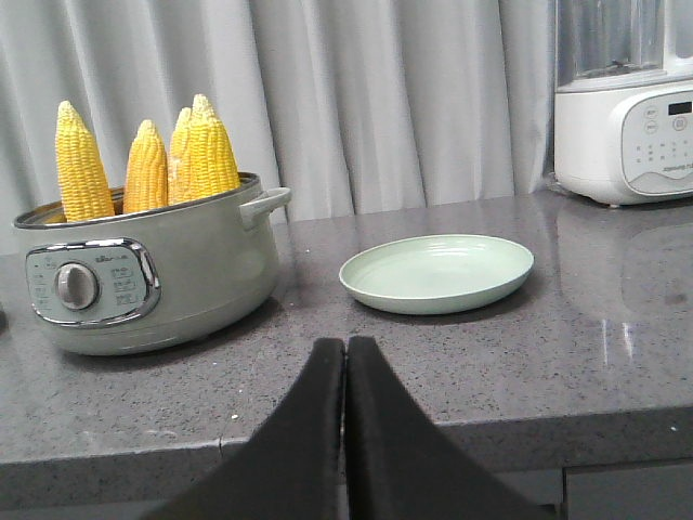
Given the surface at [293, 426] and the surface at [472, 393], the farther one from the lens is the surface at [472, 393].
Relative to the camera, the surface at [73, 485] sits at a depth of 375 mm.
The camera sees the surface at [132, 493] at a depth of 375 mm.
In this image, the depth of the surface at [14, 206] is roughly 1012 mm.
